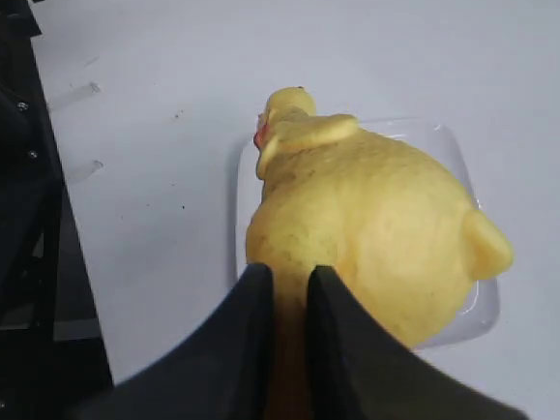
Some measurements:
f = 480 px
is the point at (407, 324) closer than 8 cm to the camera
no

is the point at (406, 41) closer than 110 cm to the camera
yes

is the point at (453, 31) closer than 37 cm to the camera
no

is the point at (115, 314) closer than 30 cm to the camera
no

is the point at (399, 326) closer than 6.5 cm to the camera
no

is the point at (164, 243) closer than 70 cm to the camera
yes

